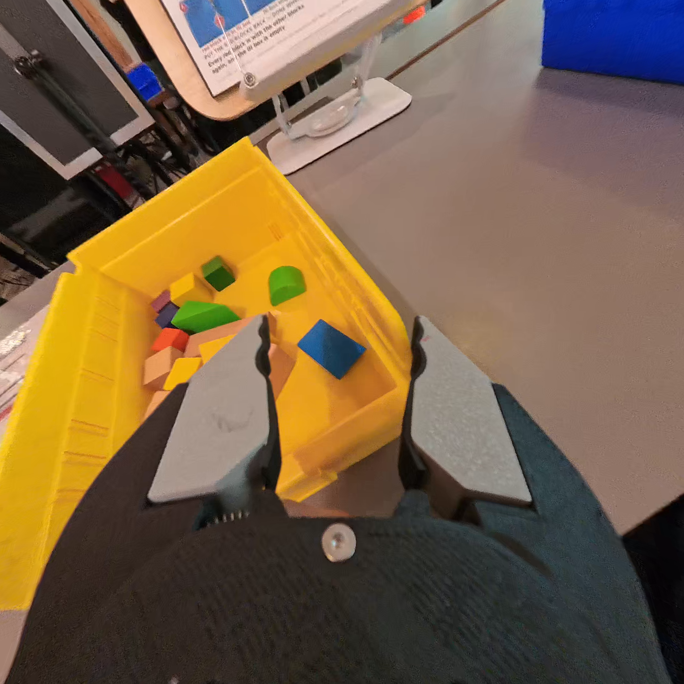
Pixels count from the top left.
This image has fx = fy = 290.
pixel (658, 494) rearward offset from pixel (570, 534): 80 millimetres
pixel (74, 175) camera range: 644 millimetres
direct distance pixel (34, 483)–pixel (419, 197): 371 millimetres
pixel (215, 554) or pixel (419, 197) in front: Pixel (215, 554)
closer: pixel (34, 483) or pixel (69, 112): Pixel (34, 483)
d(pixel (658, 494), pixel (74, 175)): 1009 millimetres
